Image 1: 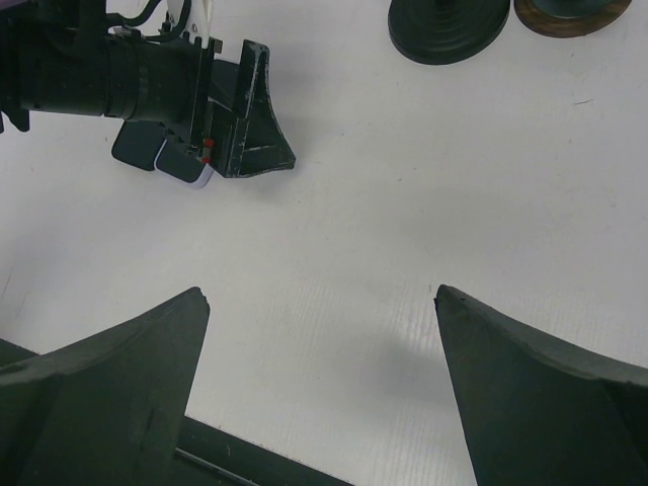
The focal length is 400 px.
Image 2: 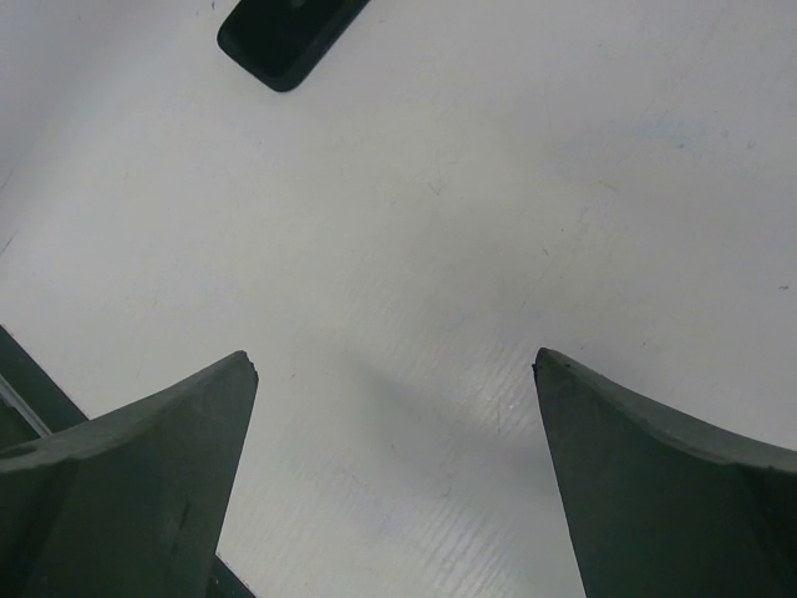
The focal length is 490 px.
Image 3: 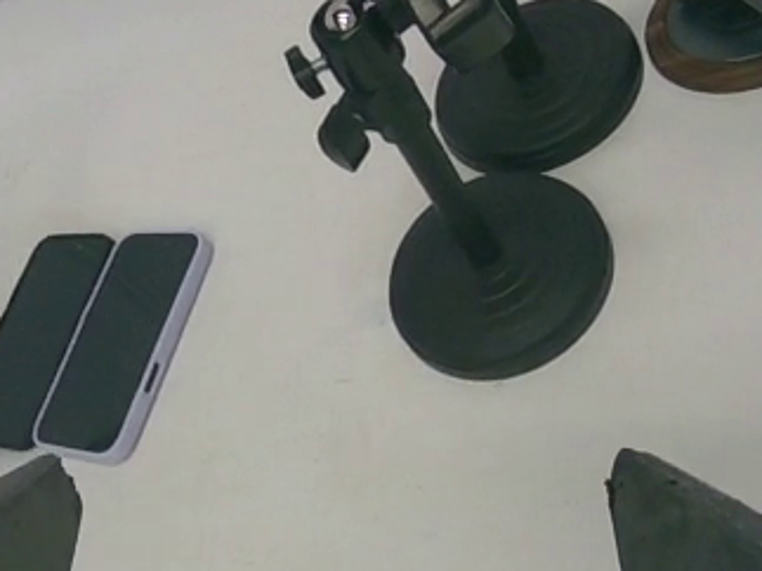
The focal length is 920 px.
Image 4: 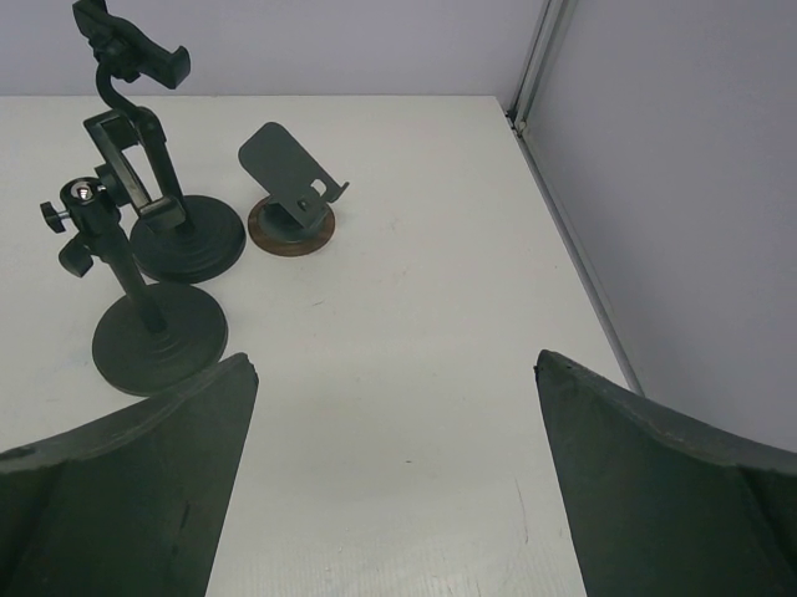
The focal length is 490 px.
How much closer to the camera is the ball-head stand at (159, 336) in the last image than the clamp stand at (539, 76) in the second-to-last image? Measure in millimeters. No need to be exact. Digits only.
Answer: 66
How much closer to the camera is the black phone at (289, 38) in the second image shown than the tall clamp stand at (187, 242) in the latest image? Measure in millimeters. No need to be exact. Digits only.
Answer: 180
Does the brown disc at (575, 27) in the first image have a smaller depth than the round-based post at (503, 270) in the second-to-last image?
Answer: Yes.
